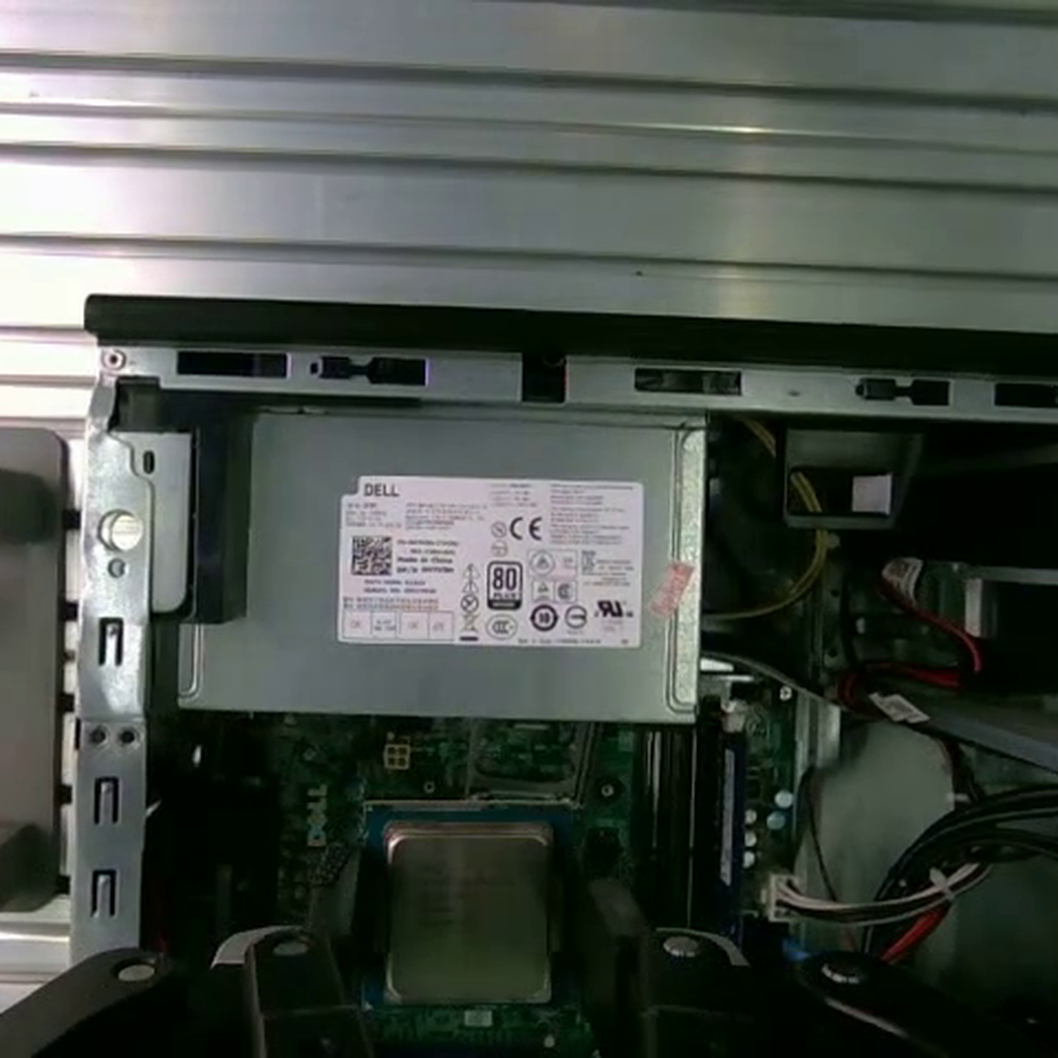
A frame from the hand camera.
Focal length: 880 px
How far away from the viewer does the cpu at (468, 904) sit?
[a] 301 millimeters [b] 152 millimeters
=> b
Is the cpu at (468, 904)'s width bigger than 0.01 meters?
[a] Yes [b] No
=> a
